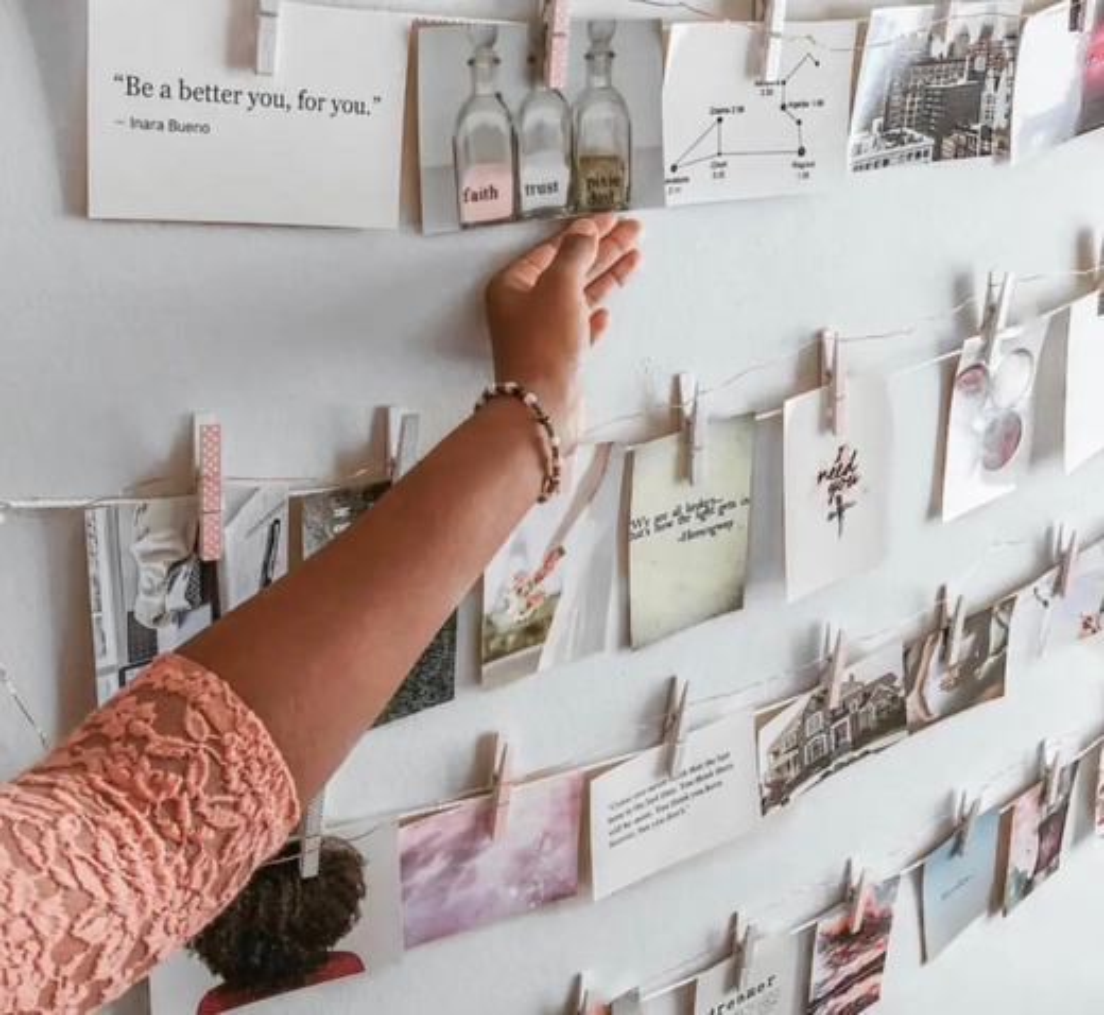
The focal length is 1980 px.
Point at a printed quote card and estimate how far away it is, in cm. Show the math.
Pixel: (688, 531)
Edges: (661, 638), (716, 421)
Apparent span = sqrt((716 - 661)^2 + (638 - 421)^2) = 224 px
Physical span ≈ 14.7 cm
Depth = focal length * physical span / apparent span = 1980 * 14.7 / 224 = 129.9 cm
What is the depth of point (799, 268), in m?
1.303
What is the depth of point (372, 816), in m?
1.227
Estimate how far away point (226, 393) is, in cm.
110.1
